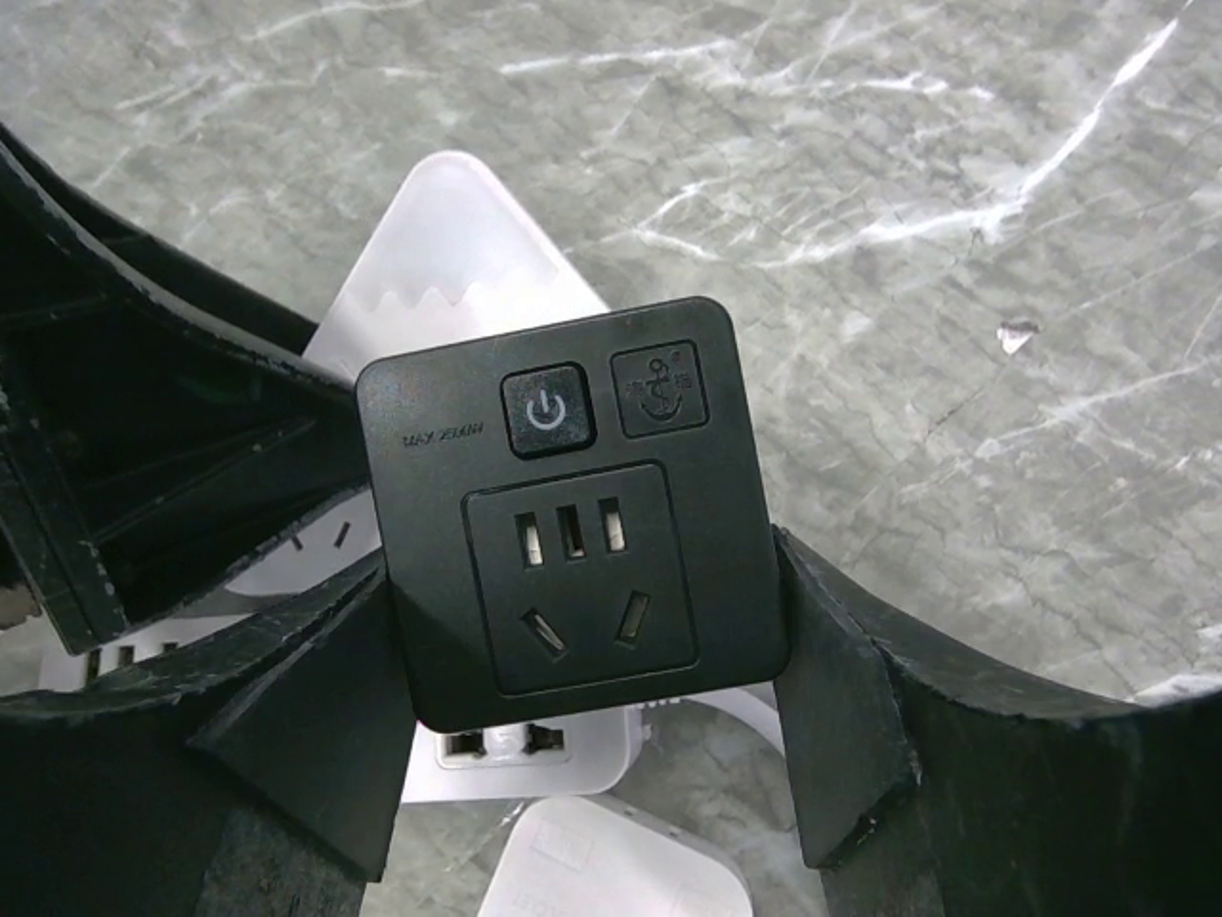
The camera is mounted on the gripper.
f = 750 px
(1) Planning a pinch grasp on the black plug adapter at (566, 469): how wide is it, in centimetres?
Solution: Probably around 5.7 cm.
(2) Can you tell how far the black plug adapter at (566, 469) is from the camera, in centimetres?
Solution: I'd say 11.3 cm.
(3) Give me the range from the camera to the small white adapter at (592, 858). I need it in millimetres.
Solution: The camera is 187 mm from the small white adapter at (592, 858).
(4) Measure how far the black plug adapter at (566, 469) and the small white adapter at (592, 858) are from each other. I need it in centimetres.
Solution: Around 12.4 cm, point to point.
